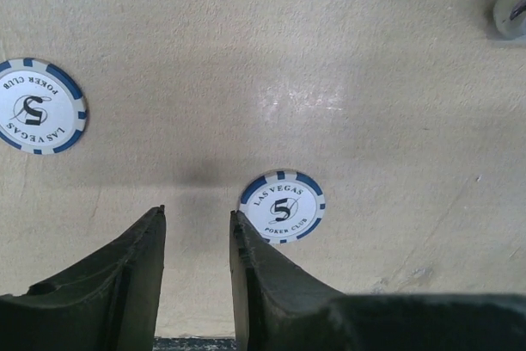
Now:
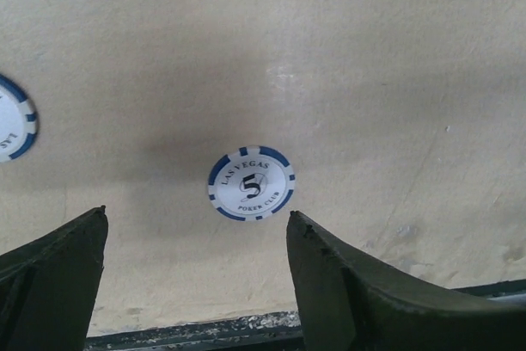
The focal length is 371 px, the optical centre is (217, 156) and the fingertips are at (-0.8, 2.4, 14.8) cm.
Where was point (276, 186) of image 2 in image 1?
[305, 213]
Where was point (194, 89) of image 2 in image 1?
[244, 109]
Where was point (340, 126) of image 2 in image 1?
[377, 163]
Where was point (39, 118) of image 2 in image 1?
[90, 116]
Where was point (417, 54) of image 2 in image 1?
[461, 105]
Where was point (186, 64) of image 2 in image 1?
[242, 85]
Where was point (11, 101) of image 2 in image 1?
[66, 97]
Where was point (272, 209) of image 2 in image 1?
[297, 234]
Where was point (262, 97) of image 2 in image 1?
[308, 126]
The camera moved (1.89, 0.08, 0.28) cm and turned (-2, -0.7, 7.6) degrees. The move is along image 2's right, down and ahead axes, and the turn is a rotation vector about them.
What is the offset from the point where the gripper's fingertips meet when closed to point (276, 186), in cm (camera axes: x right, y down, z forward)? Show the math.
Match in image 1: (305, 213)
Lens distortion: small
With the camera's turn undone = (305, 213) rotated by (2, 0.7, -7.6) degrees = (315, 188)
Parallax in x = 315 - 276 = 39 px
Pixels from centre = 315 - 217 = 98 px
Depth = (focal length · move right - pixels from centre · move ahead) / parallax = (371 · 1.89 - 98 · 0.28) / 39 = (701.19 - 27.44) / 39 = 673.75 / 39 = 17.3 cm
Right of the camera = (x - centre x) · depth / focal length = (276 - 217) · 17.3 / 371 = 2.8 cm
Down from the camera = (y - centre y) · depth / focal length = (186 - 156) · 17.3 / 371 = 1.4 cm
From the fingertips = (right, down, depth) - fingertips = (2.8, 1.4, 17.3) - (-0.8, 2.4, 14.8) = (3.6, -1.0, 2.5) cm
Would closing now pinch that exact spot? no
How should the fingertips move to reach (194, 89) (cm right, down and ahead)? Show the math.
Match in image 1: (244, 109)
Lens distortion: small
With the camera's turn undone = (244, 109) rotated by (2, 0.7, -7.6) degrees = (241, 92)
Parallax in x = 241 - 194 = 47 px
Pixels from centre = 241 - 217 = 24 px
Depth = (focal length · move right - pixels from centre · move ahead) / parallax = (371 · 1.89 - 24 · 0.28) / 47 = (701.19 - 6.72) / 47 = 694.47 / 47 = 14.8 cm
Right of the camera = (x - centre x) · depth / focal length = (194 - 217) · 14.8 / 371 = -0.9 cm
Down from the camera = (y - centre y) · depth / focal length = (89 - 156) · 14.8 / 371 = -2.7 cm
From the fingertips = (right, down, depth) - fingertips = (-0.9, -2.7, 14.8) - (-0.8, 2.4, 14.8) = (-0.1, -5.1, 0.0) cm
Would closing now pinch that exact spot? no
